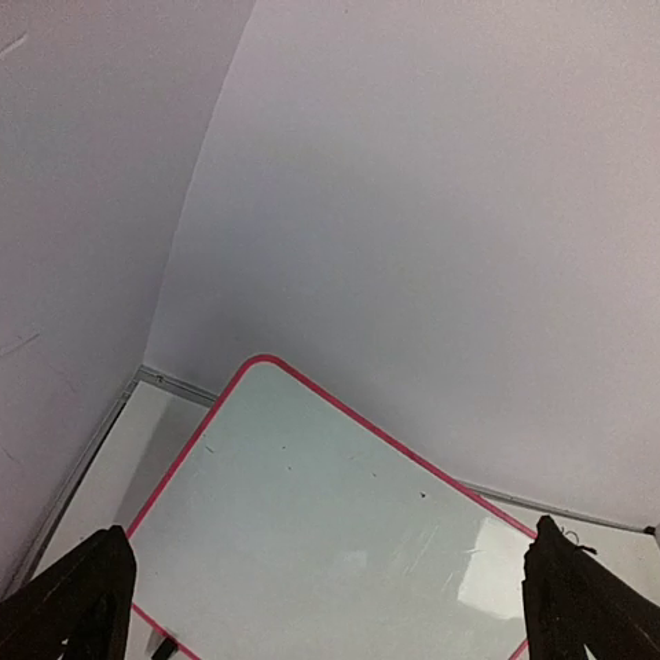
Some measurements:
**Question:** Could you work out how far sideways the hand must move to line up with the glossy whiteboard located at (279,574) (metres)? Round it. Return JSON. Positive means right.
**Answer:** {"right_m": -0.05}

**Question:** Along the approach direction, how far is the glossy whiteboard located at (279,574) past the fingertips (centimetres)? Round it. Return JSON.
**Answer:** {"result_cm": 18}

